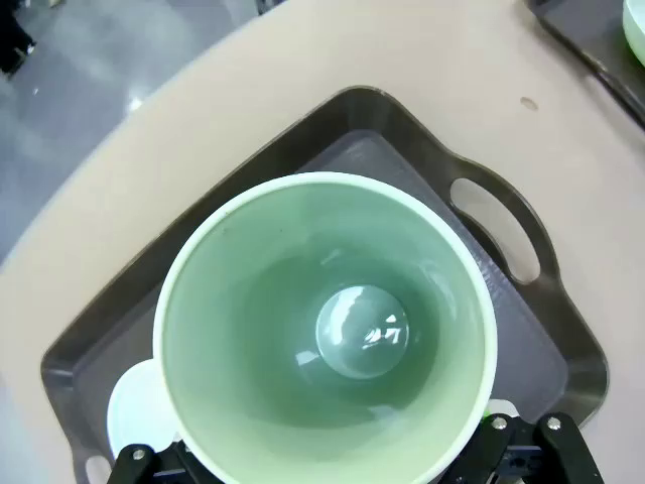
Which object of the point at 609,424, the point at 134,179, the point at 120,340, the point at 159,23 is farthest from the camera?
the point at 159,23

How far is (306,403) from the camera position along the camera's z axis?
140mm

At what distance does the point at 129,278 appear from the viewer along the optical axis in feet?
0.84

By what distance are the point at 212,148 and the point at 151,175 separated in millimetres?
63

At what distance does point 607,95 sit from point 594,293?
182 millimetres

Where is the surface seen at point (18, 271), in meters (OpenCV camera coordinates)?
(-0.348, 0.027, 0.316)

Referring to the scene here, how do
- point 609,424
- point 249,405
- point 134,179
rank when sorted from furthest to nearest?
point 134,179, point 609,424, point 249,405

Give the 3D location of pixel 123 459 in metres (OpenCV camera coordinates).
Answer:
(-0.057, 0.060, 0.081)

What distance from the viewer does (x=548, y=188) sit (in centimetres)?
23.4

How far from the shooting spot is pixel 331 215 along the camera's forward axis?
104 mm

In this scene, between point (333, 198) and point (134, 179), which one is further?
point (134, 179)

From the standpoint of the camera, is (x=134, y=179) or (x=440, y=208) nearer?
(x=440, y=208)

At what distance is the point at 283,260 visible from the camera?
12.5cm

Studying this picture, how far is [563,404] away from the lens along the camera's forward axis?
19.5 cm

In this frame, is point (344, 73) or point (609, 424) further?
point (344, 73)

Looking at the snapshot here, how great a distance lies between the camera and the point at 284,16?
308 mm

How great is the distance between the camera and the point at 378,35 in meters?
0.28

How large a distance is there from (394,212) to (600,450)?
0.887 ft

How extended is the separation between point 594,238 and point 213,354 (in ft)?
0.87

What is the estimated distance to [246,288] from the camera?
0.388 ft

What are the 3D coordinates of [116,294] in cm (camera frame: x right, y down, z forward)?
(-16.3, 3.7, 25.8)

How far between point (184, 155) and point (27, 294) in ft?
0.80

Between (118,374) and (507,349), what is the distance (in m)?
0.30
